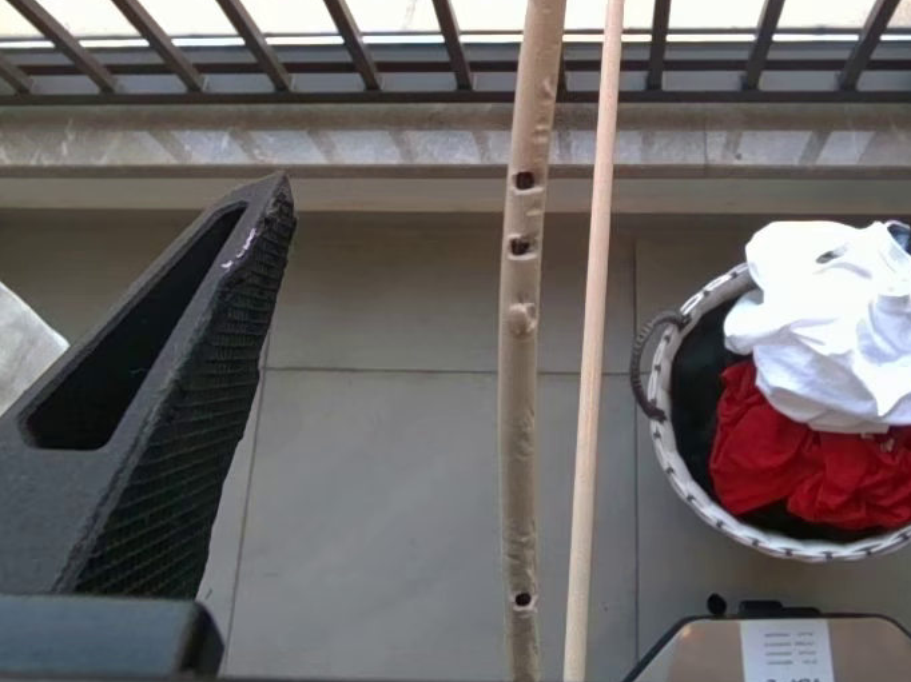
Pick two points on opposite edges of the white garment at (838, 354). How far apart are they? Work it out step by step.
Actual span ~ 23.8 cm
Edge pixels: (838, 224), (838, 430)
Span in the image = 430 - 224 = 206 px
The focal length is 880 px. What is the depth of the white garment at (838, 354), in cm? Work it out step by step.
Depth = focal length * actual span / span in the image = 880 * 23.8 / 206 = 101.7 cm
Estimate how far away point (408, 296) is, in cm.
140.5
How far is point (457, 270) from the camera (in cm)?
140.9
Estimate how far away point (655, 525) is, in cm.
128.5
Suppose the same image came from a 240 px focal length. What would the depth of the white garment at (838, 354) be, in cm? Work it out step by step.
Depth = focal length * actual span / span in the image = 240 * 23.8 / 206 = 27.7 cm
